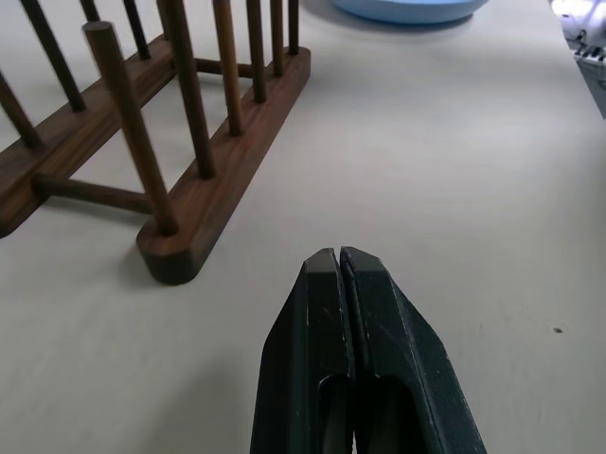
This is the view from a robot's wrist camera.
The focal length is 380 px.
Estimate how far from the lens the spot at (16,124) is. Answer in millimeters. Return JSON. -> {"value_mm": 190}
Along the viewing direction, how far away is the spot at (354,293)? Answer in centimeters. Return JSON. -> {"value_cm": 7.3}
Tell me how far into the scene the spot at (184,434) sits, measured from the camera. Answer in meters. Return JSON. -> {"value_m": 0.114}
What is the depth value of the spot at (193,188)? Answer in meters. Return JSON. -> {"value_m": 0.174}
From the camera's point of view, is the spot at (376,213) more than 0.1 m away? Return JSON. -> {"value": true}
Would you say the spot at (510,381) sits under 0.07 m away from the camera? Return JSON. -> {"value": false}
